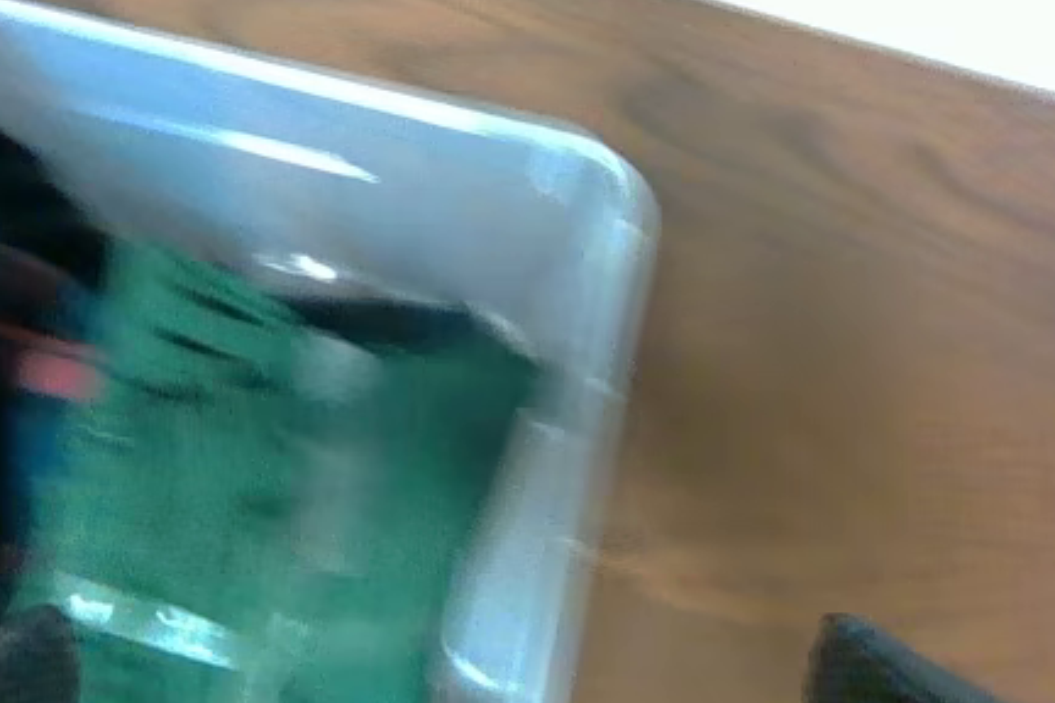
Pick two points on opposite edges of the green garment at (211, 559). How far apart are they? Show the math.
Real size ~ 11.8 cm
Endpoints: (41, 506), (437, 631)
Size in pixels = sqrt((437 - 41)**2 + (631 - 506)**2) = 415 px
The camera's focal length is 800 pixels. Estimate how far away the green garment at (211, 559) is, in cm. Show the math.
Distance from the camera = focal length * real size / size in pixels = 800 * 11.8 / 415 = 22.7 cm
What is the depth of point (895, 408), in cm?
39.8
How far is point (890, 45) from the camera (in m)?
0.468
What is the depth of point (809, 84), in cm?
45.6
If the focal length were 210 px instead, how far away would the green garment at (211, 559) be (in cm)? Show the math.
Distance from the camera = focal length * real size / size in pixels = 210 * 11.8 / 415 = 6.0 cm
